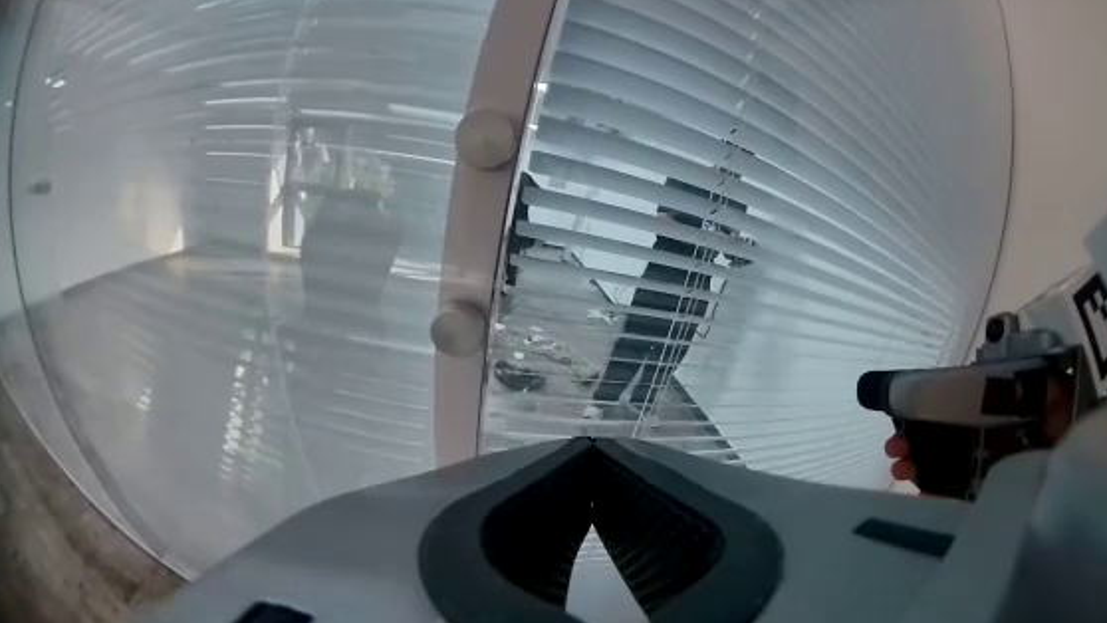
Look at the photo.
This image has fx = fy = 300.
> Does the small round knob @ <457, 330> surpass 8 centimeters in width?
1: Yes
2: No
2: No
> Estimate depth: the small round knob @ <457, 330>.
1: 103.8 centimeters
2: 17.2 centimeters
3: 57.0 centimeters
4: 31.3 centimeters
2: 17.2 centimeters
